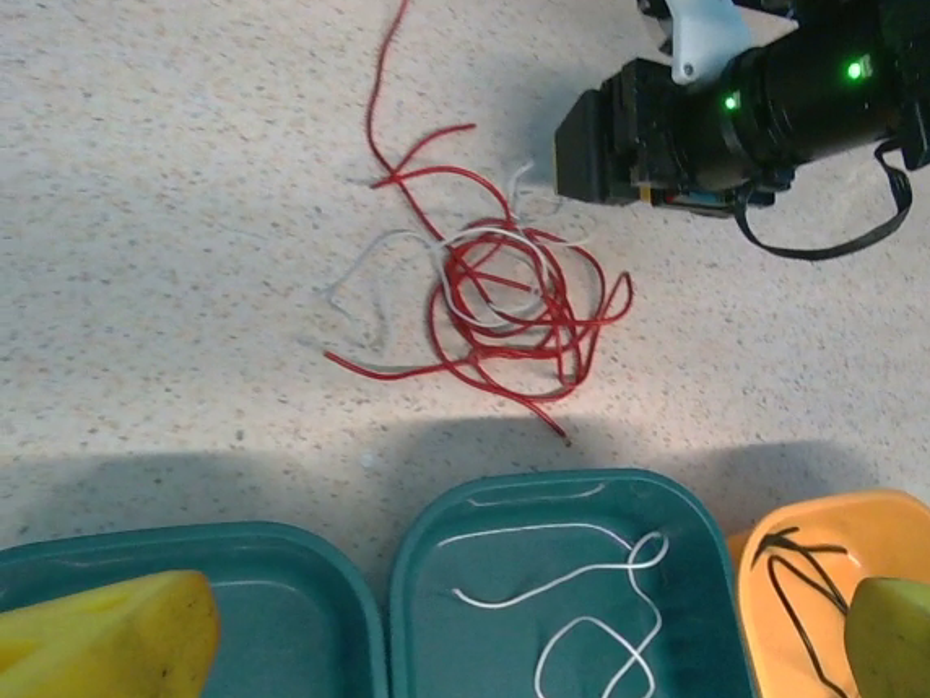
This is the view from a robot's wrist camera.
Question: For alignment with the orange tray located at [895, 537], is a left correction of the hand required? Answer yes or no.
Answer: No

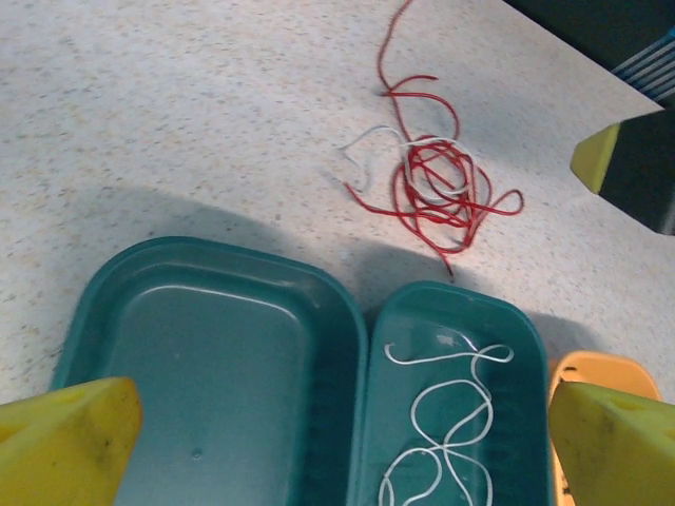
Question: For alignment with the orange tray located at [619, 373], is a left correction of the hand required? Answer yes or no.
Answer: No

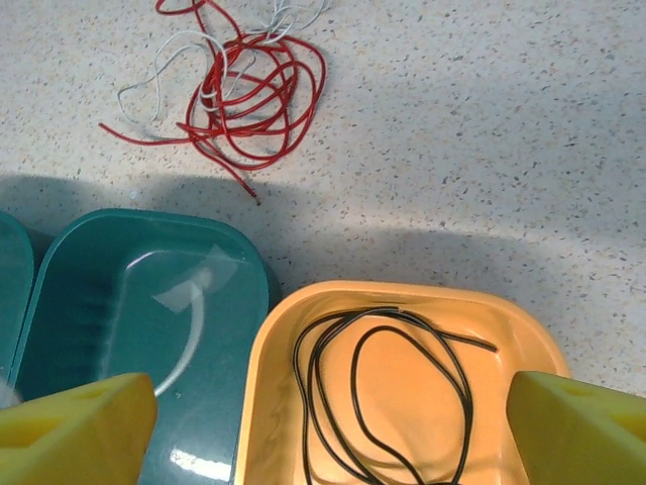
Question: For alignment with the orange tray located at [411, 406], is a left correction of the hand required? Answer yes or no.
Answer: No

